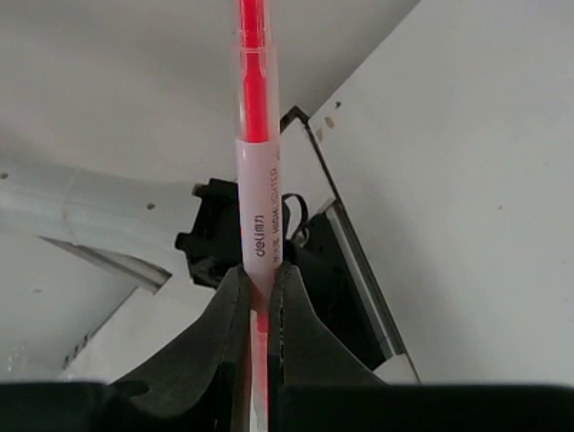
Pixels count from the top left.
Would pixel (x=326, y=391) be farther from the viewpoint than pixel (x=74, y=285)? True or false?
False
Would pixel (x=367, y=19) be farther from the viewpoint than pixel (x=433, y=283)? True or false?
True
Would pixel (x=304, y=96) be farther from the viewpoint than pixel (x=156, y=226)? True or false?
True
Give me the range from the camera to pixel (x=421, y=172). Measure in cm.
49.8 cm
